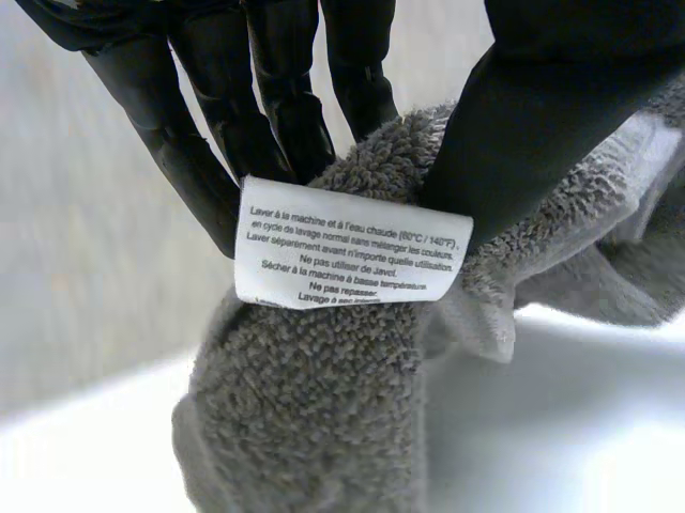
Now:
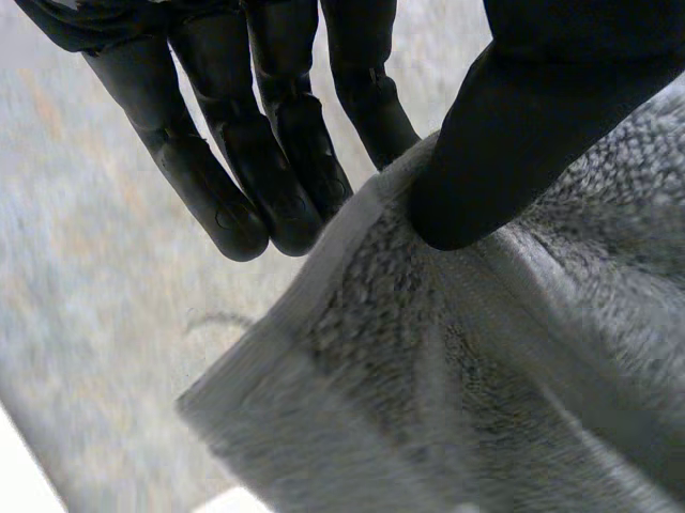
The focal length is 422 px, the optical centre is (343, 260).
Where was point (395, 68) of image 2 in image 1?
hidden
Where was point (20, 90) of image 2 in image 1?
out of view
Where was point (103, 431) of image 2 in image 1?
out of view
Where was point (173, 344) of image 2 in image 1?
[12, 265]
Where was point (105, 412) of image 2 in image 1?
out of view
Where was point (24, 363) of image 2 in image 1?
out of view
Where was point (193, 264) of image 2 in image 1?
[54, 178]
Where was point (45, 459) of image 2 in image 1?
out of view
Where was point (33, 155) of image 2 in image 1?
out of view
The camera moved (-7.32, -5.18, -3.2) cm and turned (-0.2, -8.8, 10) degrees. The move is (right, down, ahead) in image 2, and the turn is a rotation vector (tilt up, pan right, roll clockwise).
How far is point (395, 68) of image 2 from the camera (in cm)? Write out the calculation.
Match in image 1: hidden, so can't triangulate
Estimated depth ≈ 64.7 cm
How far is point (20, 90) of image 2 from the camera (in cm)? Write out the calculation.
Match in image 1: out of view, so can't triangulate
Estimated depth ≈ 54.1 cm
